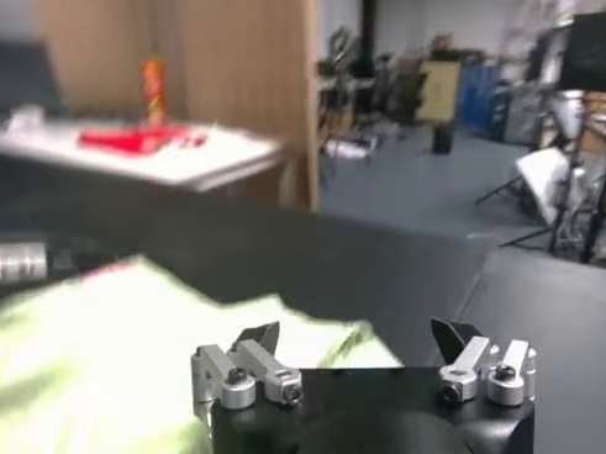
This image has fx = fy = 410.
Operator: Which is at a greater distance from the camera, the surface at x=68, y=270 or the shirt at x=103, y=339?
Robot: surface at x=68, y=270
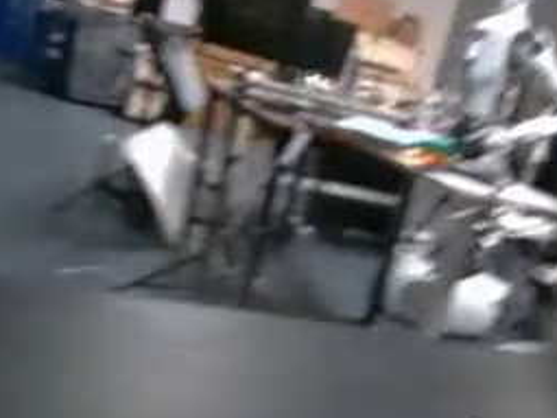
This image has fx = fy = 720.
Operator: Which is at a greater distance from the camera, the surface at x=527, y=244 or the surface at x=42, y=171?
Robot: surface at x=42, y=171
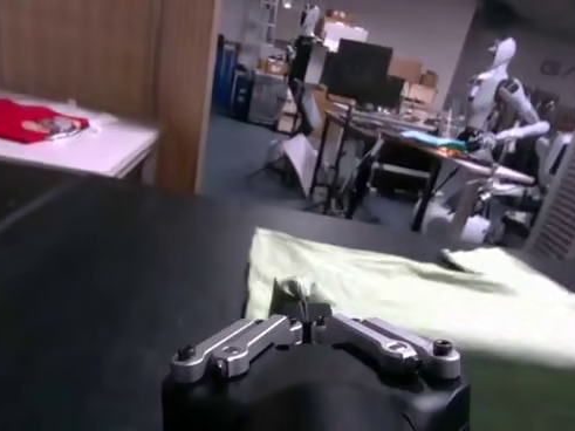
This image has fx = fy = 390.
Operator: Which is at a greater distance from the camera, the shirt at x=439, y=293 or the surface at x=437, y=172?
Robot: surface at x=437, y=172
